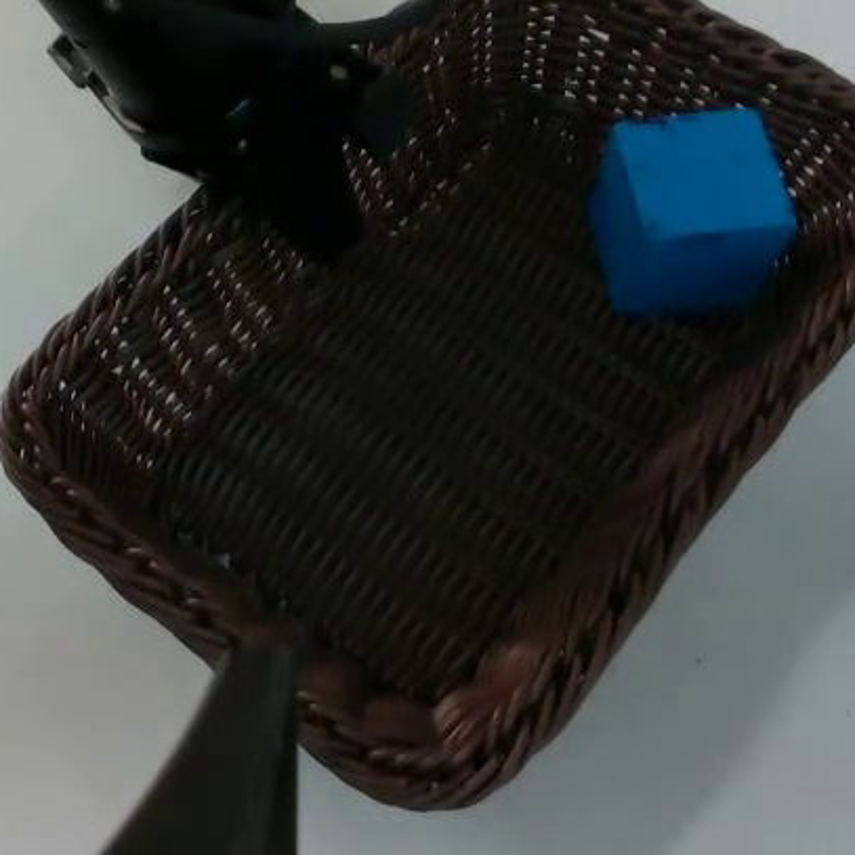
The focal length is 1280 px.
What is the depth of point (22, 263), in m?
0.502
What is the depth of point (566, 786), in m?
0.400
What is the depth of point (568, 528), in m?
0.429
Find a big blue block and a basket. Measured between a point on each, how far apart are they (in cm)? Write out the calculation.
Big blue block: at (692, 204), depth ≈ 42.3 cm
Basket: at (410, 461), depth ≈ 44.3 cm
Gap in the image plane ≈ 12.5 cm
Depth gap = 44.3 - 42.3 = 2.0 cm
Straight-line distance = √(gap in the image plane² + depth gap²) = √(12.5² + 2.0²) = 12.7 cm
